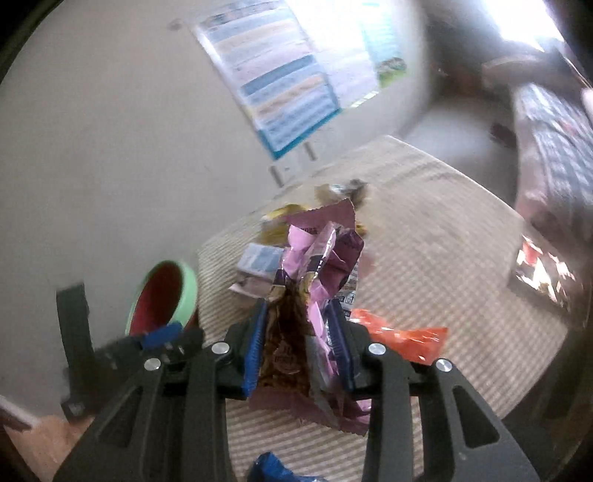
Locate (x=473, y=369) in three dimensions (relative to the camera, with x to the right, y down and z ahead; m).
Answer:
(0.186, 0.126, 0.161)

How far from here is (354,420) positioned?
8.7cm

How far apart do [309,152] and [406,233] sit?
630mm

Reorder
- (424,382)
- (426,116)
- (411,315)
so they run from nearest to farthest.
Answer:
(424,382)
(411,315)
(426,116)

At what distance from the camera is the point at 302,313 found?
98 mm

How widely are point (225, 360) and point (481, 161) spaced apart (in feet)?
4.569

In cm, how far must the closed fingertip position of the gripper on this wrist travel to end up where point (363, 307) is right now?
16.2

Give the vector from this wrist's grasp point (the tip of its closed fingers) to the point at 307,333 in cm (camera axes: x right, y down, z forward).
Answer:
(0.4, 0.0, -3.3)

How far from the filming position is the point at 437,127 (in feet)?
3.856

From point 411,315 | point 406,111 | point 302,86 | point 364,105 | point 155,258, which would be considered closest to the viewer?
point 411,315

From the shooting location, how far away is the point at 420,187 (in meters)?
0.341

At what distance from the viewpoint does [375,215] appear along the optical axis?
34.4 centimetres

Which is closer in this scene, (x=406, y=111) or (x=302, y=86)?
(x=302, y=86)

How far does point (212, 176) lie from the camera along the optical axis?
2.023 feet

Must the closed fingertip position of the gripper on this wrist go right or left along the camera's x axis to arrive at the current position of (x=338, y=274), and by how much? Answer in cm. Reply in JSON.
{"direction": "right", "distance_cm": 2.2}

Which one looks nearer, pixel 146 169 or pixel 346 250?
pixel 346 250

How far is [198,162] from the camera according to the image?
56.9cm

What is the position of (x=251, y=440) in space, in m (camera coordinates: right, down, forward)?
(-0.056, 0.234, 0.203)

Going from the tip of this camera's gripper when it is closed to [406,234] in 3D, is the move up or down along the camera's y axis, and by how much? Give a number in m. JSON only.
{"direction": "up", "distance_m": 0.060}

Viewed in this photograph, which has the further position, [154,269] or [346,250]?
[154,269]

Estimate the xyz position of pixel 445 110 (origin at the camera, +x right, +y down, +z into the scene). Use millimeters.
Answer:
(1196, -1125, 1276)

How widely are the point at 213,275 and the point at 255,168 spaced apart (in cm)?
42.5

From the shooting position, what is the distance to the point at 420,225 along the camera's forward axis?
29.8 cm

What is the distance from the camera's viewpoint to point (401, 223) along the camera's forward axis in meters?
0.315

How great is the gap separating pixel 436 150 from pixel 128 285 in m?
1.573

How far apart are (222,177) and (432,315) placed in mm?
638

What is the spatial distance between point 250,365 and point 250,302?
236 millimetres
